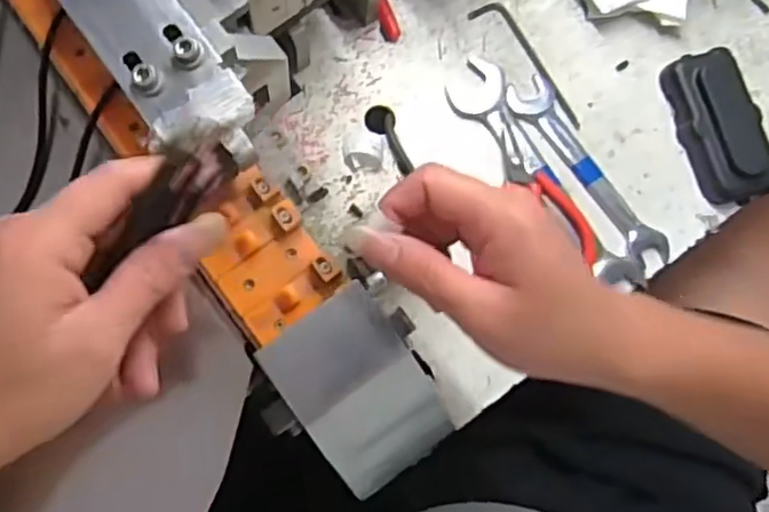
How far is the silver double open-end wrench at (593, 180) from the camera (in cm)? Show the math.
Edges: (509, 89), (652, 277)
Physical size across the line of sight ≈ 16.6 cm
Apparent size = √((652 - 509)² + (277 - 89)²) = 236 px
Focal length ≈ 710 px
Depth = focal length · physical size / apparent size = 710 · 16.6 / 236 = 49.9 cm
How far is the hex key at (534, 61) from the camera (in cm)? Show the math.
Edges: (468, 12), (579, 124)
Physical size across the line of sight ≈ 11.4 cm
Apparent size = √((579 - 468)² + (124 - 12)²) = 158 px
Depth = focal length · physical size / apparent size = 710 · 11.4 / 158 = 51.2 cm
